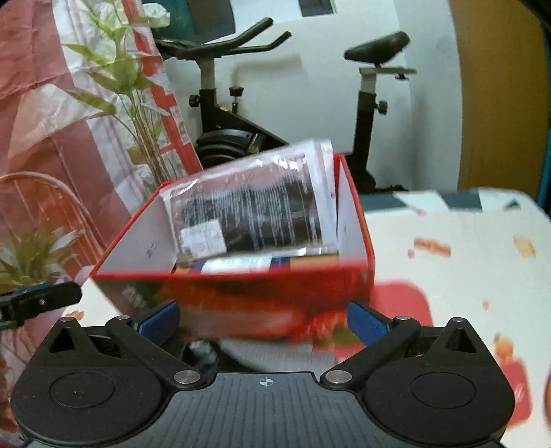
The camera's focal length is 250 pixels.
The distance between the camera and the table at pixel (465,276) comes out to 27 centimeters.
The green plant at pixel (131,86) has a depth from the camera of 59 centimeters.
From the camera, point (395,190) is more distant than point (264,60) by 21 centimeters.
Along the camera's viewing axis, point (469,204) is 38 centimeters out.
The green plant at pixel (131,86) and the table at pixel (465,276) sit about 90 centimeters from each other.
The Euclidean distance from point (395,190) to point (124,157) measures 121 centimeters.
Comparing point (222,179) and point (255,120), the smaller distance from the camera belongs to point (222,179).
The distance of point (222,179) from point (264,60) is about 94 centimeters.
